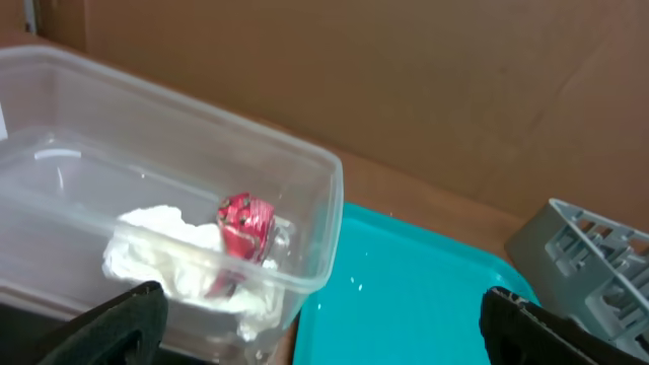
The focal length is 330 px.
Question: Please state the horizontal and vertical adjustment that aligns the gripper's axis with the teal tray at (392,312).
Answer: 69 mm to the right, 192 mm down

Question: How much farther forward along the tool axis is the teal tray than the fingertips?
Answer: 171 mm

